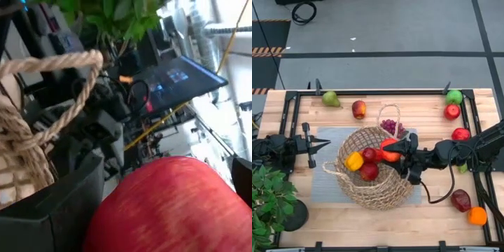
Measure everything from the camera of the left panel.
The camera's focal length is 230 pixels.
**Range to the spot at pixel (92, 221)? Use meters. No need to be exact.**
Roughly 0.08 m.

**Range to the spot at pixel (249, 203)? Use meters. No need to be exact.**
Roughly 0.09 m.

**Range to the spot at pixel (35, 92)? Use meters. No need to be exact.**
Roughly 0.76 m.

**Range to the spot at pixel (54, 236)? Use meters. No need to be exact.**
Roughly 0.06 m.

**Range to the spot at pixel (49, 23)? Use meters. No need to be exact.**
Roughly 0.93 m.

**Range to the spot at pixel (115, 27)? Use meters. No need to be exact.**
Roughly 0.36 m.

